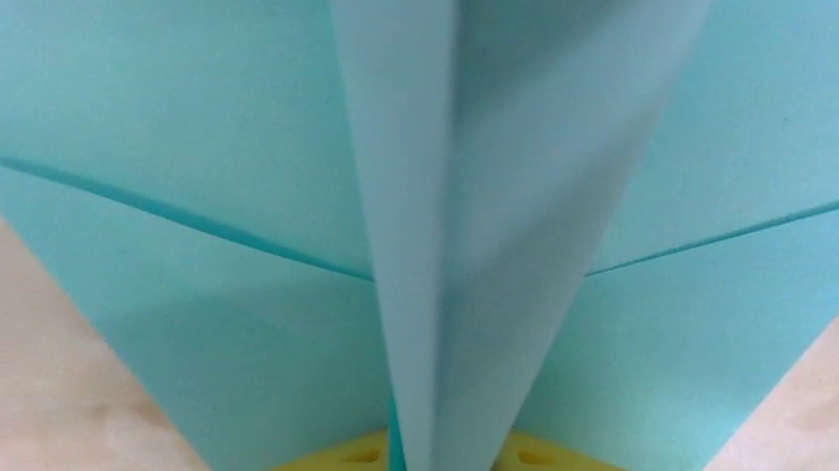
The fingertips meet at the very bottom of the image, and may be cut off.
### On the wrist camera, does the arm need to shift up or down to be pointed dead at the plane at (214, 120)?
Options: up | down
up

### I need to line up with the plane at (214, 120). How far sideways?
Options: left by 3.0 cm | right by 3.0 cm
left by 3.0 cm

